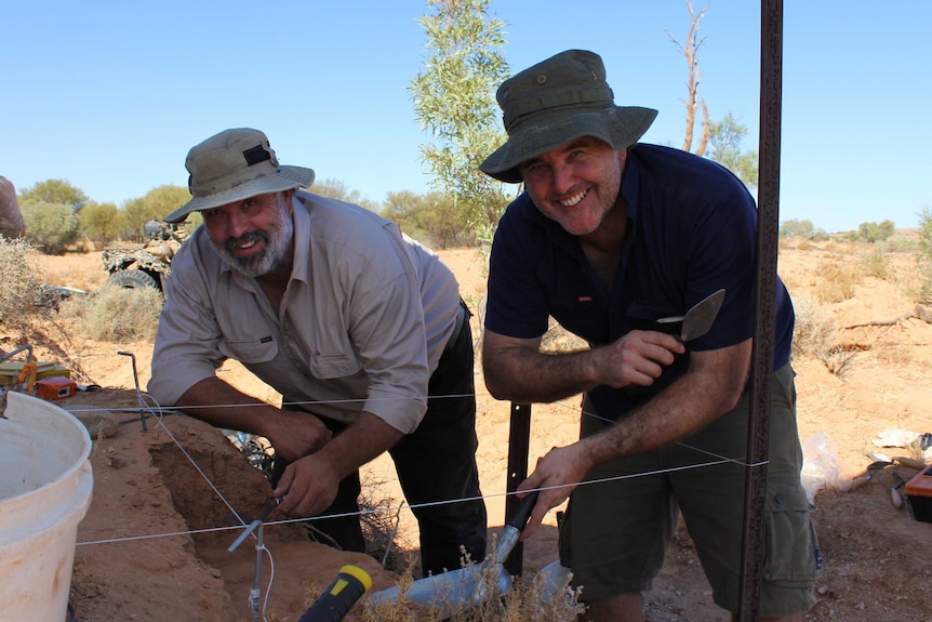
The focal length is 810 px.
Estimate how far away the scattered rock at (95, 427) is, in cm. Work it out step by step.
Opposite edges: (73, 414), (116, 418)
True span ≈ 16.1 cm
Span in pixels = √((116 - 73)² + (418 - 414)²) = 43 px
Distance from the camera = focal length · true span / span in pixels = 810 · 16.1 / 43 = 303.3 cm
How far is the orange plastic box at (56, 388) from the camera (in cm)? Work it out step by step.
Opposite edges: (34, 388), (77, 386)
True span ≈ 19.7 cm
Span in pixels = √((77 - 34)² + (388 - 386)²) = 43 px
Distance from the camera = focal length · true span / span in pixels = 810 · 19.7 / 43 = 371.1 cm
